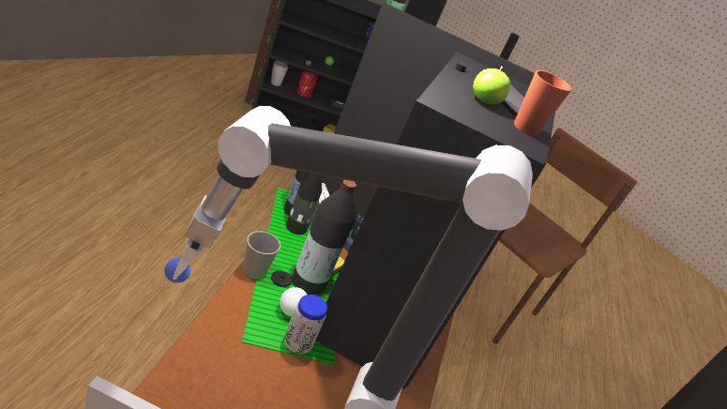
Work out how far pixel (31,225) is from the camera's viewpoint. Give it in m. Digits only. 2.33
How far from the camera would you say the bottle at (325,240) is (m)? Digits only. 1.36
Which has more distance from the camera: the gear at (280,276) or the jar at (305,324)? gear
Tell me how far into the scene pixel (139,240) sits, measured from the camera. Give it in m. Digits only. 2.46
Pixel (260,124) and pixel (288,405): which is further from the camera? pixel (288,405)
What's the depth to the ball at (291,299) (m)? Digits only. 1.34
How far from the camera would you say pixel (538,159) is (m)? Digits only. 1.00
